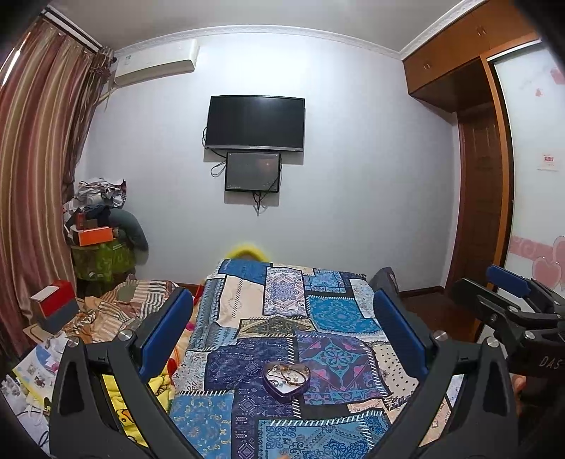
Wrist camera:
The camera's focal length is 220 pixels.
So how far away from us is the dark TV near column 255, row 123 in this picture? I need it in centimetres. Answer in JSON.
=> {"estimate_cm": 144}
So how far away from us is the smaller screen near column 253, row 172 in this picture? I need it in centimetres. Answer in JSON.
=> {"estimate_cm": 149}
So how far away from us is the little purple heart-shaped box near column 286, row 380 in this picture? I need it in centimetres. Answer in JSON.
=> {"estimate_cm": 36}
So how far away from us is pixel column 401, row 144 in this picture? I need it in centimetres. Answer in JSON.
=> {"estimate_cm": 163}
